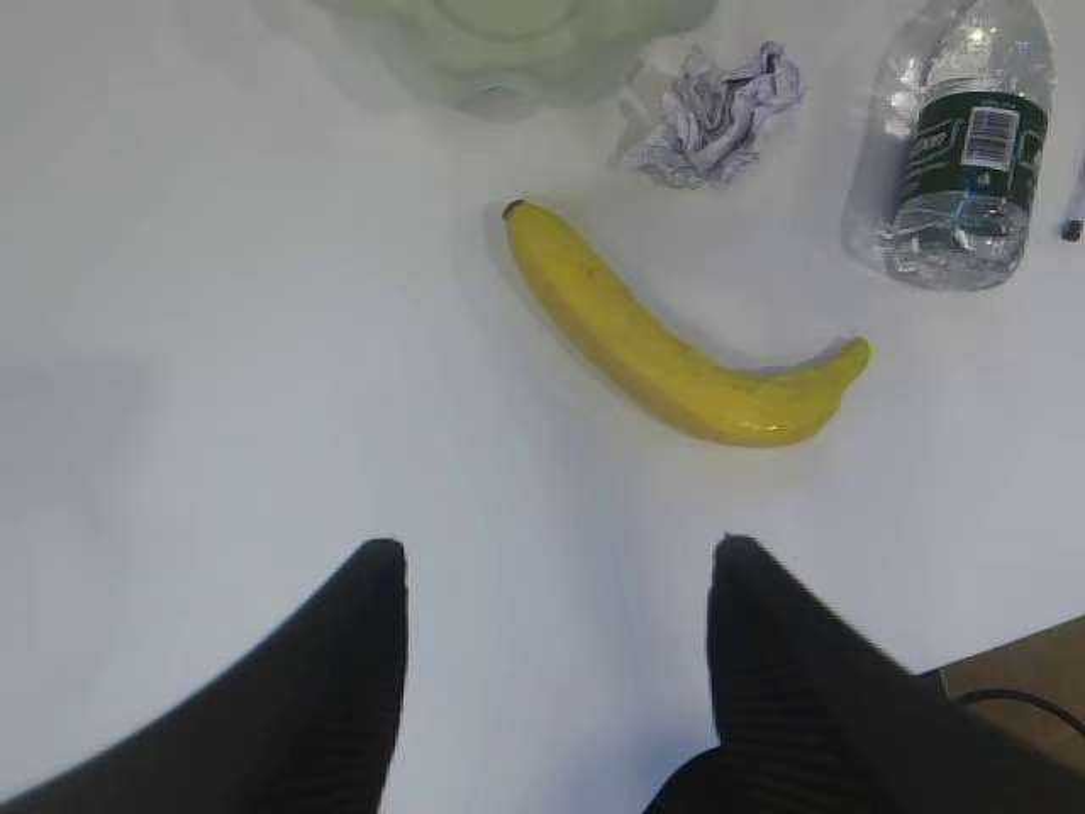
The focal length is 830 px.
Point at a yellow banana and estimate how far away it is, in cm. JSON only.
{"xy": [670, 336], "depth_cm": 39.4}
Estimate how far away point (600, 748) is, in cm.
39.8
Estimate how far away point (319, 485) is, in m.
0.403
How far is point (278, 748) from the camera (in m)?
0.070
